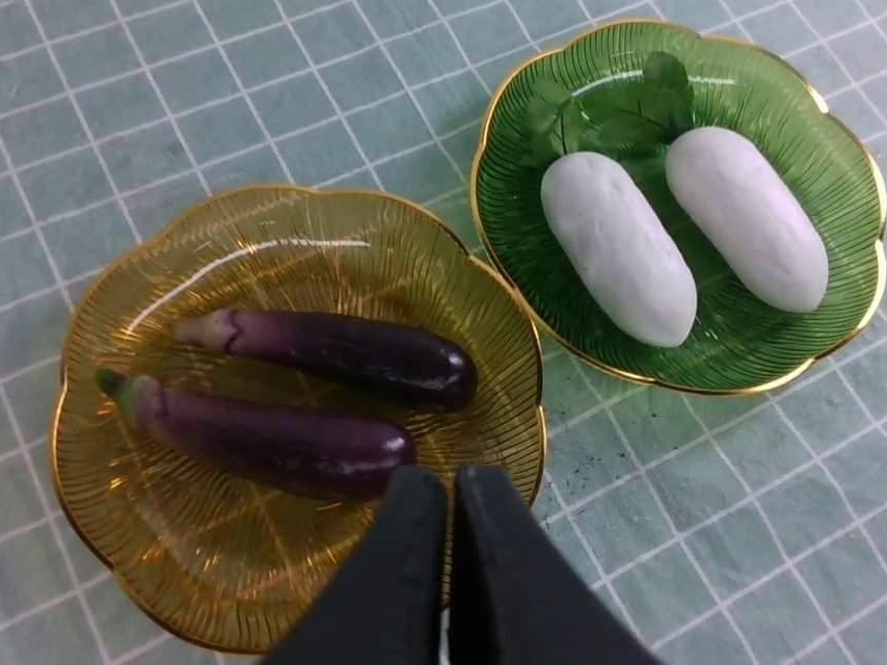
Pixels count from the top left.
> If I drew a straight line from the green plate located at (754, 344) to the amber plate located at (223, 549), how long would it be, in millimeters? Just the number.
321
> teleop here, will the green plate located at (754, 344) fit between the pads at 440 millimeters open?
yes
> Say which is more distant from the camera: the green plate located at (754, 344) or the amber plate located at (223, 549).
green plate
